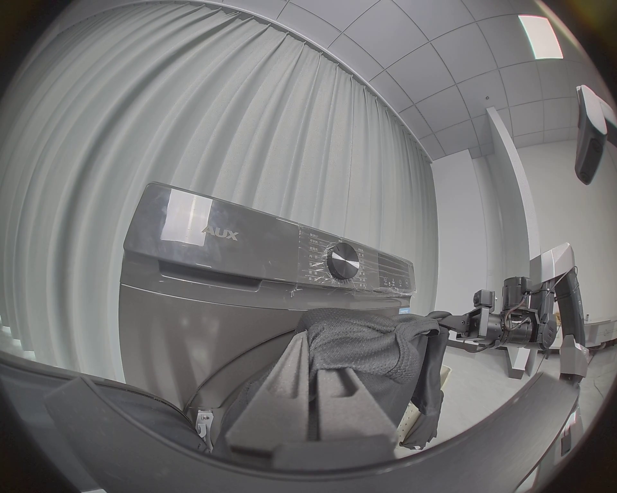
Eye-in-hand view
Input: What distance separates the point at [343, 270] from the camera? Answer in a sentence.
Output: The point at [343, 270] lies at roughly 0.254 m from the camera.
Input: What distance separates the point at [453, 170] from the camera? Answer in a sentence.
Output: The point at [453, 170] lies at roughly 1.996 m from the camera.
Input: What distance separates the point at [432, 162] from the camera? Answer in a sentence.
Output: The point at [432, 162] lies at roughly 2.309 m from the camera.
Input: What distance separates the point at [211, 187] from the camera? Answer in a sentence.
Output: The point at [211, 187] lies at roughly 0.626 m from the camera.
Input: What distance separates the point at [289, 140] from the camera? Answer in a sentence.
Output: The point at [289, 140] lies at roughly 0.853 m from the camera.
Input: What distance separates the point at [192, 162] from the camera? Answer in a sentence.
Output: The point at [192, 162] lies at roughly 0.578 m from the camera.
